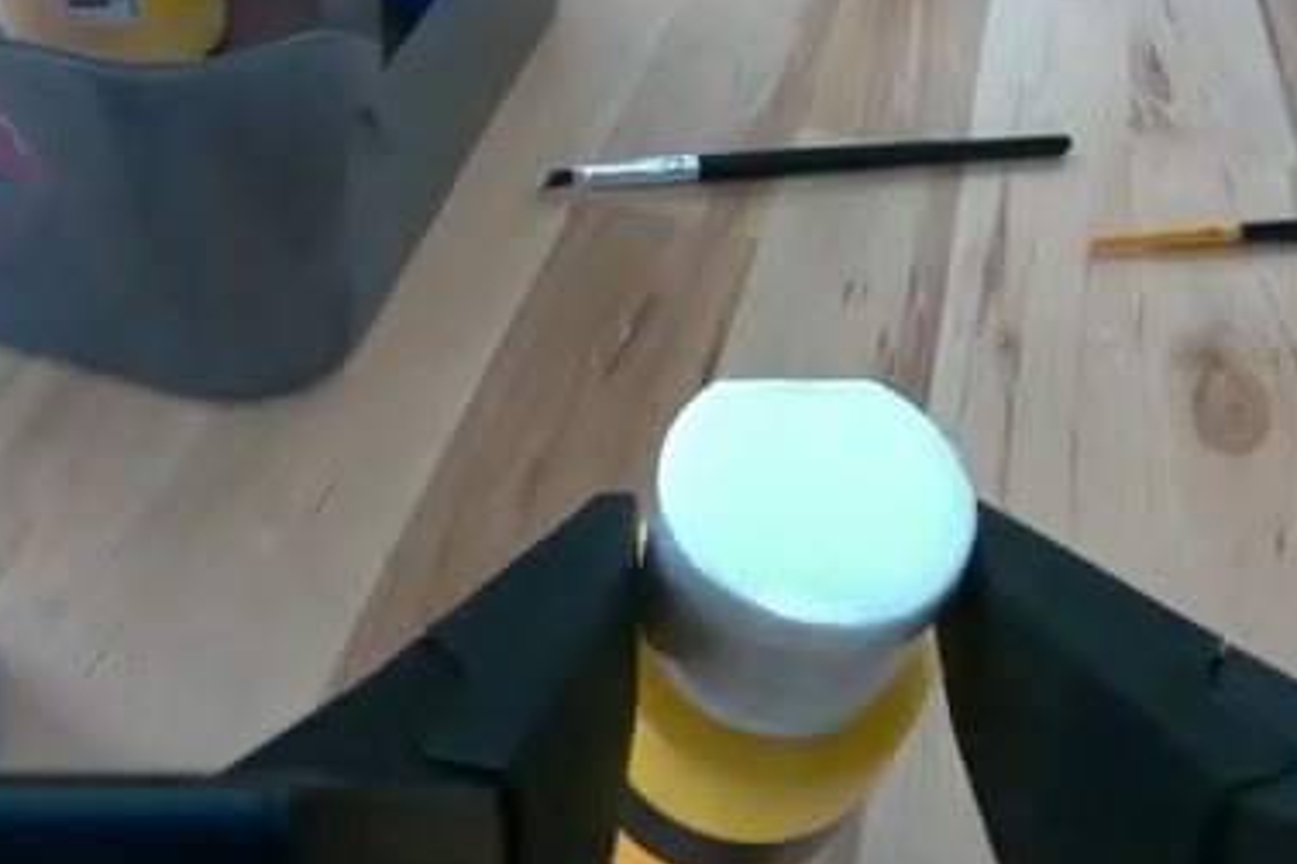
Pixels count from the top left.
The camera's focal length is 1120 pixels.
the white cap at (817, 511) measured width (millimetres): 26
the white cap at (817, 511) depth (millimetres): 95
